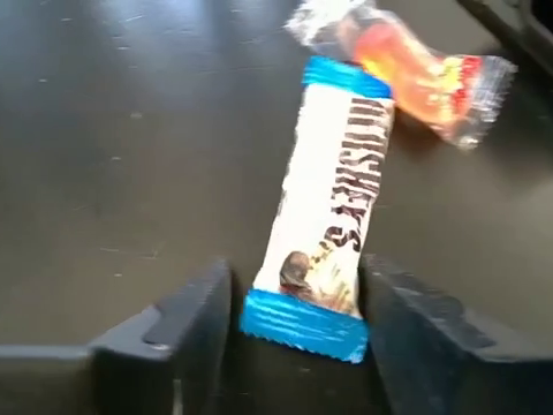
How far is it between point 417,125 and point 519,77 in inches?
1.34

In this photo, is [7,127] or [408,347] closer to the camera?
[408,347]

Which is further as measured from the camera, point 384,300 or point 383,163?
point 383,163

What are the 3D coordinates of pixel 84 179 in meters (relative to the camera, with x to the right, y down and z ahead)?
(-0.059, -0.009, 0.110)

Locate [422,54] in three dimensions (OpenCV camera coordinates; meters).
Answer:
(0.042, -0.044, 0.111)

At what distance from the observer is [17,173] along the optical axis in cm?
11.1

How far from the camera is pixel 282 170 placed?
10.8cm

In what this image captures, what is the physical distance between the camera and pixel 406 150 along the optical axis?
0.111 meters

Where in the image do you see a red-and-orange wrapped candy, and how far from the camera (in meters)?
(416, 70), 0.111 meters

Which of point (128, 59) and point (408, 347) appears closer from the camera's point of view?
point (408, 347)

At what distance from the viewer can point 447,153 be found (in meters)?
0.109

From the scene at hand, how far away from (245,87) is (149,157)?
0.123 ft

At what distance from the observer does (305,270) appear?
0.325 feet

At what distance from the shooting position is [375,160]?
0.355 ft

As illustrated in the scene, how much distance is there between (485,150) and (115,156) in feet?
0.355

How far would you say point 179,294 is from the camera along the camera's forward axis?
0.257 feet

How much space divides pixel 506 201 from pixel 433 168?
0.020 metres

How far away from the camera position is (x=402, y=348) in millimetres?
77
